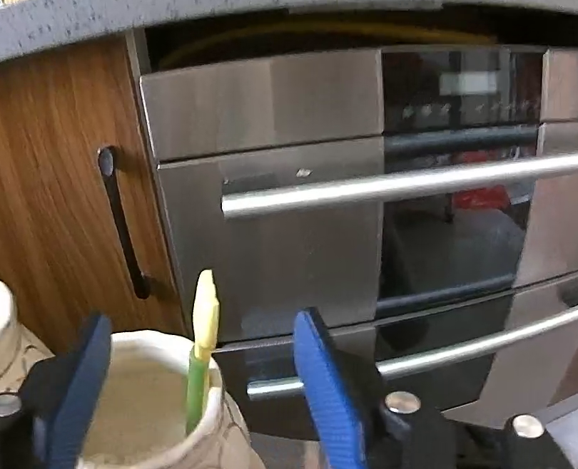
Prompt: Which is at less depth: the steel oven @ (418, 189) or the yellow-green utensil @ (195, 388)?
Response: yellow-green utensil

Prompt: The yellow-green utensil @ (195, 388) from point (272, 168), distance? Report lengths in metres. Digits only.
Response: 0.245

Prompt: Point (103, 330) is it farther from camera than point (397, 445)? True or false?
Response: true

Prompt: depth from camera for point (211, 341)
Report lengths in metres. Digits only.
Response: 0.154

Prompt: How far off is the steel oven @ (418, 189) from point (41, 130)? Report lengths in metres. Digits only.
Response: 0.323

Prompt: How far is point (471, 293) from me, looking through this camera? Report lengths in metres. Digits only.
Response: 0.496

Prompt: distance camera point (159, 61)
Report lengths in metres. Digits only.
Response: 0.336

